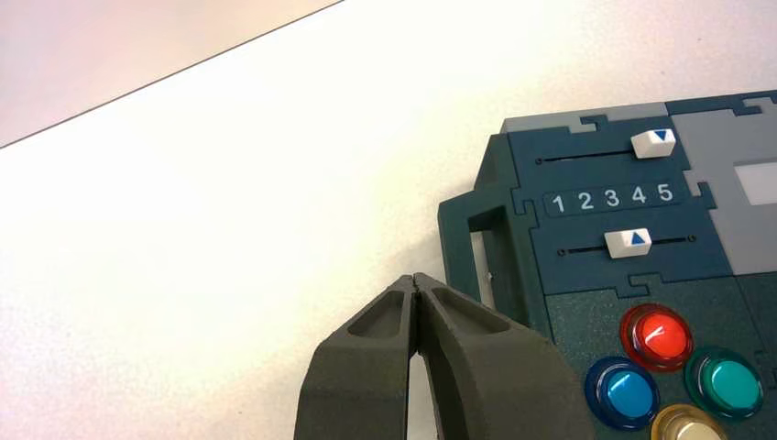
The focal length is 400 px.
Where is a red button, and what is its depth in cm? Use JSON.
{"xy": [662, 335], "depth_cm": 18.8}
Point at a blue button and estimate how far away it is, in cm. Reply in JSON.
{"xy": [629, 394], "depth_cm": 18.1}
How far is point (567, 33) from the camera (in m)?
0.377
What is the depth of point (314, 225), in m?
0.322
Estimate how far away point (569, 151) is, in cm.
23.5
